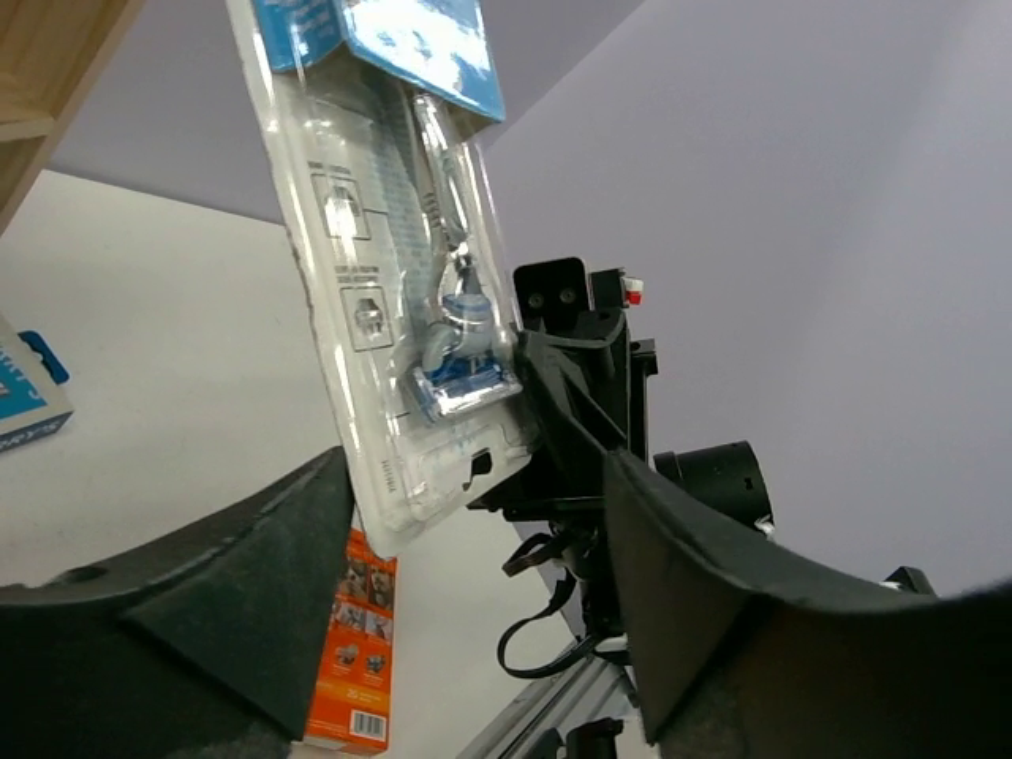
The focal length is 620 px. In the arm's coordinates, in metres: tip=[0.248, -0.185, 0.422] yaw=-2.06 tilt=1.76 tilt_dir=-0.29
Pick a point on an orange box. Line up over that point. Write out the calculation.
Orange box: at (350, 712)
Going straight down, the gripper lands at: (412, 507)
Gap right in the image ≈ 0.204 m (measured parallel to the ground, though from here the point appears left of the landing spot)
Gap up in the image ≈ 0.139 m (measured parallel to the ground, though from here the point appears below the landing spot)
Image right, in the arm's axes = (cos(yaw), sin(yaw)) = (cos(-2.06), sin(-2.06)) = (-0.470, -0.883)
Image up, in the arm's axes = (-sin(yaw), cos(yaw)) = (0.883, -0.470)
Move = gap right × image right + gap up × image up = 0.204 × (-0.470, -0.883) + 0.139 × (0.883, -0.470) = (0.027, -0.245) m
Goal = tip + move = (0.248, -0.185) + (0.027, -0.245) = (0.275, -0.430) m
Length of the move = √(0.027² + (-0.245)²) = 0.246 m
Lined up to begin with (within 0.02 m)? 0.246 ≥ 0.02, so no
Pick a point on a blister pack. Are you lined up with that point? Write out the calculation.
Blister pack: at (377, 174)
Going straight down, the gripper lands at: (412, 507)
Gap right in the image ≈ -0.057 m
Gap up in the image ≈ 0.057 m
Image right, in the arm's axes = (cos(yaw), sin(yaw)) = (cos(-2.06), sin(-2.06)) = (-0.470, -0.883)
Image up, in the arm's axes = (-sin(yaw), cos(yaw)) = (0.883, -0.470)
Move = gap right × image right + gap up × image up = -0.057 × (-0.470, -0.883) + 0.057 × (0.883, -0.470) = (0.077, 0.024) m
Goal = tip + move = (0.248, -0.185) + (0.077, 0.024) = (0.325, -0.161) m
Length of the move = √(0.077² + 0.024²) = 0.081 m
Lined up (within 0.02 m)? 0.081 ≥ 0.02, so no
